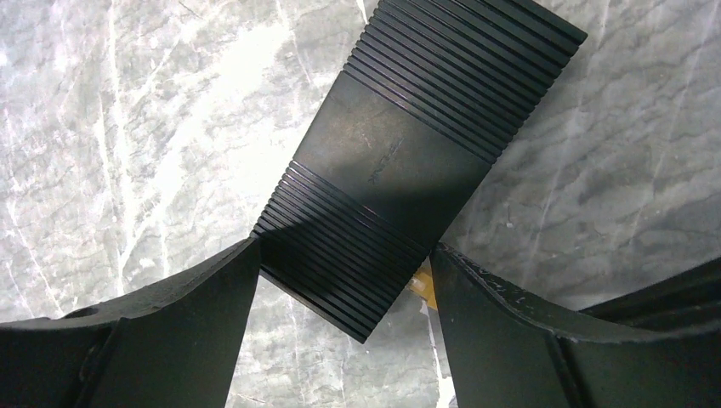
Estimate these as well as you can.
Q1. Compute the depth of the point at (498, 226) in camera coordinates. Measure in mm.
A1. I'd estimate 159 mm.

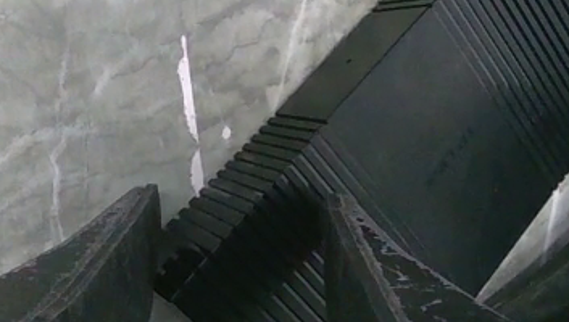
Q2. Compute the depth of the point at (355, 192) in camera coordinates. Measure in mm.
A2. I'd estimate 161 mm.

